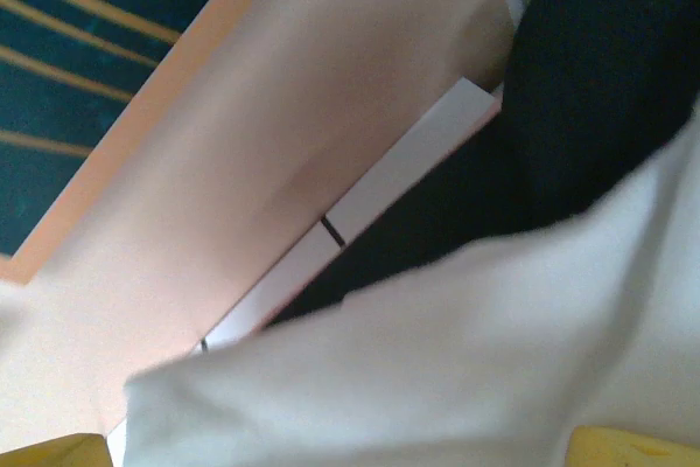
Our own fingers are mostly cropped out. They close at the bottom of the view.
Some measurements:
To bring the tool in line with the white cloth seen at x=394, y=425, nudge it right.
